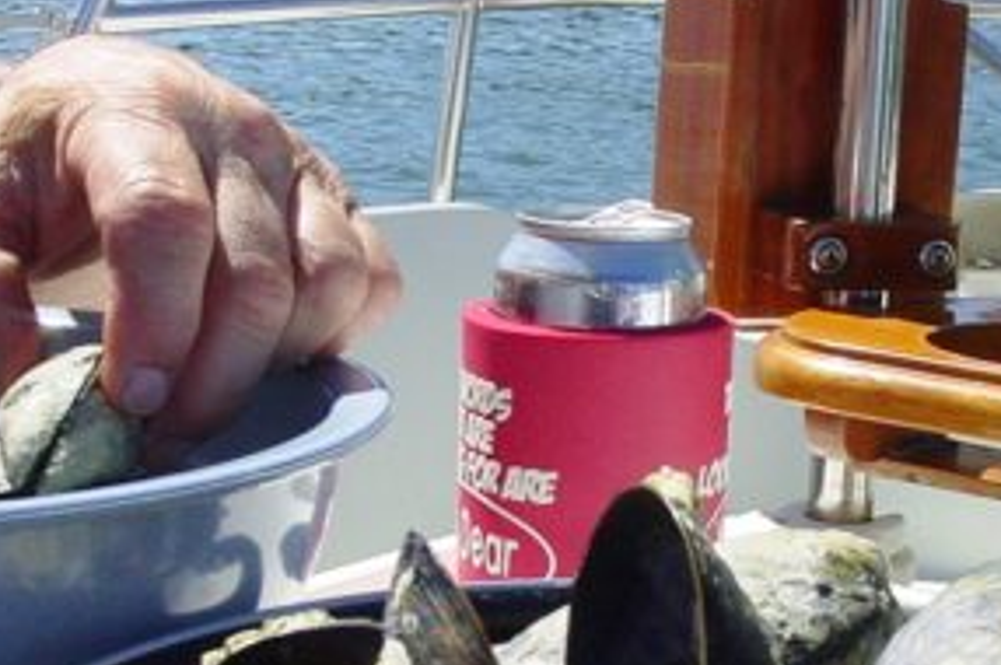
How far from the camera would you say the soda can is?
39.7 inches
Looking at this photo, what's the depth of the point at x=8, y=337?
35.2 inches
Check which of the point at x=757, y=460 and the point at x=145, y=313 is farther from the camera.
The point at x=757, y=460
